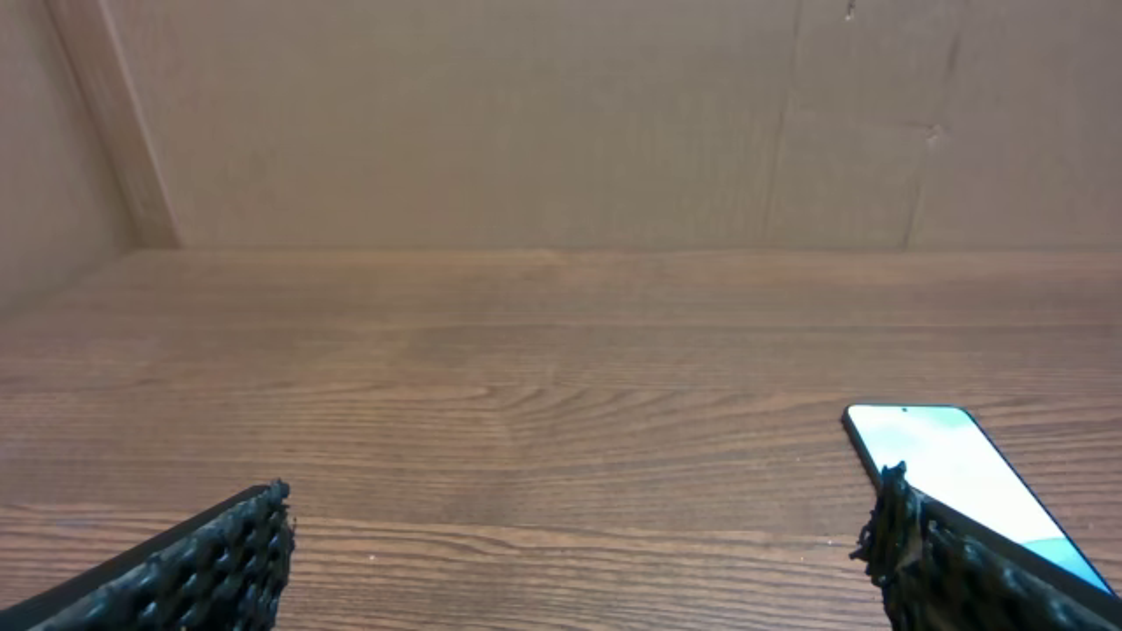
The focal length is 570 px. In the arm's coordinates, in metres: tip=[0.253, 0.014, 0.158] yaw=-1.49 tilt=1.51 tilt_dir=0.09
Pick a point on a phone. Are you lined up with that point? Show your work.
Phone: pixel (933, 437)
Where the gripper would land if it went straight down: below the picture
Error right in the picture ≈ 0.219 m
Error up in the picture ≈ 0.195 m
Picture right, in the arm's axes = (cos(yaw), sin(yaw)) = (cos(-1.49), sin(-1.49)) = (0.081, -0.997)
Picture up, in the arm's axes = (-sin(yaw), cos(yaw)) = (0.997, 0.081)
Move = error right × picture right + error up × picture up = 0.219 × (0.081, -0.997) + 0.195 × (0.997, 0.081) = (0.212, -0.203) m
New position = tip + move = (0.253, 0.014) + (0.212, -0.203) = (0.465, -0.189) m
Length of the move = √(0.212² + (-0.203)²) = 0.294 m
Lined up (within 0.02 m)? 0.294 ≥ 0.02, so no
